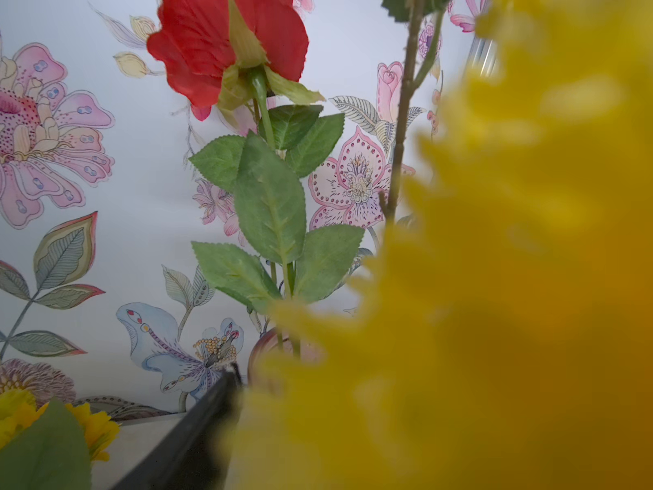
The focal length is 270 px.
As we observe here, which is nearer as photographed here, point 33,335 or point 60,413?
point 60,413

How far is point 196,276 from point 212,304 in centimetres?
4.1

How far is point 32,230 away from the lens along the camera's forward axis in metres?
0.263

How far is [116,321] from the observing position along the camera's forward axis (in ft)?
1.023

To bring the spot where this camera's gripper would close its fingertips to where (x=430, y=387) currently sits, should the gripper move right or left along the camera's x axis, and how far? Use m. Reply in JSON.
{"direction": "right", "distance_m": 0.022}

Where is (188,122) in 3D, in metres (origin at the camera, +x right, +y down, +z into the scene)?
(-0.142, -0.119, 0.284)

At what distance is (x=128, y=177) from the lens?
0.279m

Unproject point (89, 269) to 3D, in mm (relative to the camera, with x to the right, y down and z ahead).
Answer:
(-241, 23, 289)

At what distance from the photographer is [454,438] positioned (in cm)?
7.4

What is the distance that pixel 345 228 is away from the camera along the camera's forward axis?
0.160 metres

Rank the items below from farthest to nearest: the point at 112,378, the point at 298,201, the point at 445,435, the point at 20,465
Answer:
the point at 112,378
the point at 20,465
the point at 298,201
the point at 445,435

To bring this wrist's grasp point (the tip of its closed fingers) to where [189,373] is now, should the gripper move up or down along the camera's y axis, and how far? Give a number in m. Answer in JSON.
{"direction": "down", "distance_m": 0.105}

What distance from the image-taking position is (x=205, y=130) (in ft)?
0.956

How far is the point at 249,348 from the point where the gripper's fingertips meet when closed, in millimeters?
319

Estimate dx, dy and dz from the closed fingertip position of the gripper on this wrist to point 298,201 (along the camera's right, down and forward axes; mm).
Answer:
(-18, -68, 42)

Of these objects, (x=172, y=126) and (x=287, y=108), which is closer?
(x=287, y=108)

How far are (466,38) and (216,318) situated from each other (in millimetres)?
495

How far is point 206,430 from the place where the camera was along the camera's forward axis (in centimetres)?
7.3

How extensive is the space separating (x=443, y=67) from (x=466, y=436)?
0.434 m

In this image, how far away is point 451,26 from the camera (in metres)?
0.361

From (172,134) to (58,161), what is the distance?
9.8 centimetres

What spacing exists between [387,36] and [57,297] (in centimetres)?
45.8

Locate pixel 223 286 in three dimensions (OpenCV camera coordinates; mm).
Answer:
(-53, 19, 143)

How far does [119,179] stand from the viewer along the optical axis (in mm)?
276

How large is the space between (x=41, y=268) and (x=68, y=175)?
0.090 m

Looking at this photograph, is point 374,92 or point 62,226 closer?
point 62,226

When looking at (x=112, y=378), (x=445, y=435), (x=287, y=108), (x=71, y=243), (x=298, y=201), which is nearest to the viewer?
(x=445, y=435)
